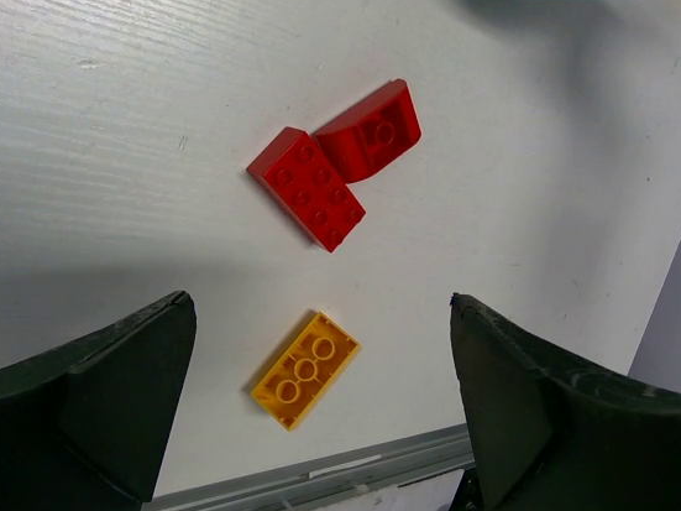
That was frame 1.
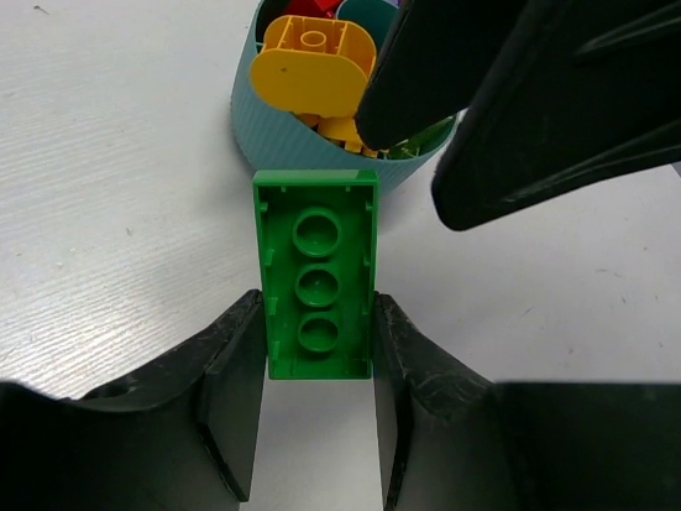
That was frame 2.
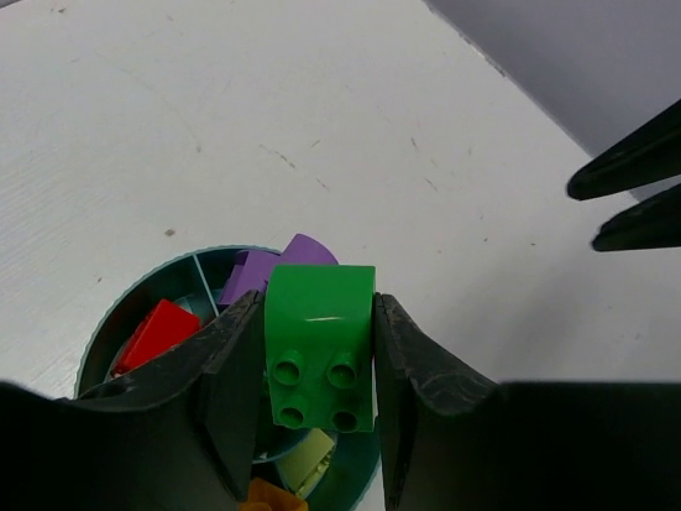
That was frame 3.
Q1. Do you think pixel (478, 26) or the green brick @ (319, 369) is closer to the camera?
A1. green brick @ (319, 369)

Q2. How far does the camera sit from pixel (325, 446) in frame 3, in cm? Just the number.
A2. 25.4

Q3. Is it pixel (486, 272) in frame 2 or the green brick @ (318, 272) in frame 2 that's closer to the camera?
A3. green brick @ (318, 272) in frame 2

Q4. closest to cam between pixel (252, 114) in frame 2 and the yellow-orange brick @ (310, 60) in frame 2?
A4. yellow-orange brick @ (310, 60) in frame 2

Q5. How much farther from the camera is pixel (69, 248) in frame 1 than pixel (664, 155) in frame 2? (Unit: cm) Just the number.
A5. 12.4

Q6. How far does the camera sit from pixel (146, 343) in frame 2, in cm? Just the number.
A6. 29.1

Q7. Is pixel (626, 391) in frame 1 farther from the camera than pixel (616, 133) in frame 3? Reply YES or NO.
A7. NO

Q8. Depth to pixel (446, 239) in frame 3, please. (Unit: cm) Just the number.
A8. 42.1

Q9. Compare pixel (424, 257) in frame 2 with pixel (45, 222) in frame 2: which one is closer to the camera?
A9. pixel (45, 222) in frame 2

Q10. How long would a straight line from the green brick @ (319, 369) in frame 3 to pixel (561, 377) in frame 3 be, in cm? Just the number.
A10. 33.7

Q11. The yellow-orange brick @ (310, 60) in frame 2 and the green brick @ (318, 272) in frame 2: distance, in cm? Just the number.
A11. 14.6

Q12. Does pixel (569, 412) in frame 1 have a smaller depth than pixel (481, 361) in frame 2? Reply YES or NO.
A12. YES

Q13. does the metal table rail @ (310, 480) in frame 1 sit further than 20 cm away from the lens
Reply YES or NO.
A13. YES

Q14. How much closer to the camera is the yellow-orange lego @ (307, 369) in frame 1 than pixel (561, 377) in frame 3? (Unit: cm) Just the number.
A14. 11.7

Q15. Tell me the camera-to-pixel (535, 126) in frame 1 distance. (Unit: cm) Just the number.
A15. 37.2

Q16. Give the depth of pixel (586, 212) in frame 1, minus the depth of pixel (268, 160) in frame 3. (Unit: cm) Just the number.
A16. 6.7

